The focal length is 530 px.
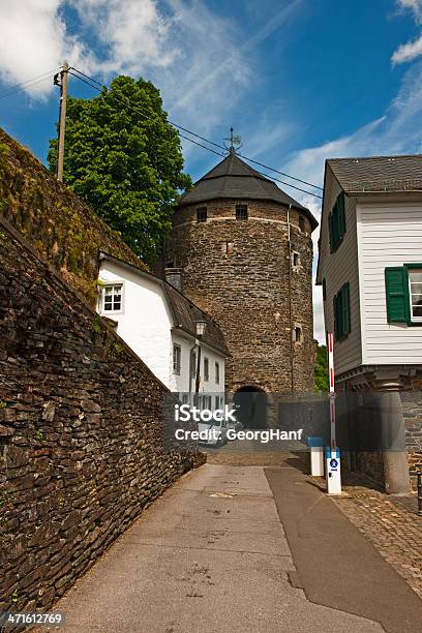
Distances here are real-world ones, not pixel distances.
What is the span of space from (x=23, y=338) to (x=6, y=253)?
2.83 ft

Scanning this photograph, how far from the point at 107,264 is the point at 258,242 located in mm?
14845

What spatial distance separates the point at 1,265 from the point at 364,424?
11919 mm

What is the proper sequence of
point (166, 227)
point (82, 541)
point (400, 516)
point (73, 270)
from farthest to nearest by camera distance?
point (166, 227) > point (73, 270) > point (400, 516) > point (82, 541)

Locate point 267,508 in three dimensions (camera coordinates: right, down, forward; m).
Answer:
(1.13, 3.84, 10.57)

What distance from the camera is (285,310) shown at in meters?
30.1

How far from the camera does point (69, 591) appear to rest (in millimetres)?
5695

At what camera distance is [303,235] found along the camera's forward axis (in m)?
32.5

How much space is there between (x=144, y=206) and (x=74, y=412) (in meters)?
19.4

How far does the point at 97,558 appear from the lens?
22.1 ft

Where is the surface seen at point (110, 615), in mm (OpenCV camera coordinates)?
(-975, 2895, 5105)

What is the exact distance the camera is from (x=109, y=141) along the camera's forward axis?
25.0 metres

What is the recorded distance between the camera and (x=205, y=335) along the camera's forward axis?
24.0 meters

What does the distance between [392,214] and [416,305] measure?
2271mm

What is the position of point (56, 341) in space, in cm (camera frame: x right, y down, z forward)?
(-171, 28, 583)

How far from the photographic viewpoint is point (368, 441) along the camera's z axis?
1412cm

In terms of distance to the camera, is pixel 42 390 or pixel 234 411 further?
pixel 234 411

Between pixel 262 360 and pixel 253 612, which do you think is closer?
pixel 253 612

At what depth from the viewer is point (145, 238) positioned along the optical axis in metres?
25.5

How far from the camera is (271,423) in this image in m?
29.8

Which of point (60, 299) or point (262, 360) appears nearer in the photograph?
point (60, 299)

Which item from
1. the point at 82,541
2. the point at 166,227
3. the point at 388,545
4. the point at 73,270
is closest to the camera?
the point at 82,541

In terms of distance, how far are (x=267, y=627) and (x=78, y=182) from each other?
22.2 m
